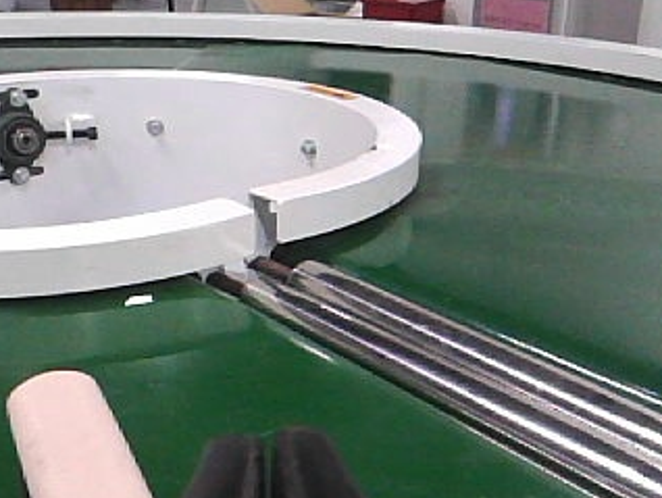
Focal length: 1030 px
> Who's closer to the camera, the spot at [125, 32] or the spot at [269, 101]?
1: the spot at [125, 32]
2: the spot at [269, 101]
2: the spot at [269, 101]
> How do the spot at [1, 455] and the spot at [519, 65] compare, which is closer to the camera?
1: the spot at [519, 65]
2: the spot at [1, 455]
2: the spot at [1, 455]
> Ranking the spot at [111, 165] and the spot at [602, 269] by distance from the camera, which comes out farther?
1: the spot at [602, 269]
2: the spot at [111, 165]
2: the spot at [111, 165]
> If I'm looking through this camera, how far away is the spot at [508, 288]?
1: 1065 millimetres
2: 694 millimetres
2: 694 millimetres
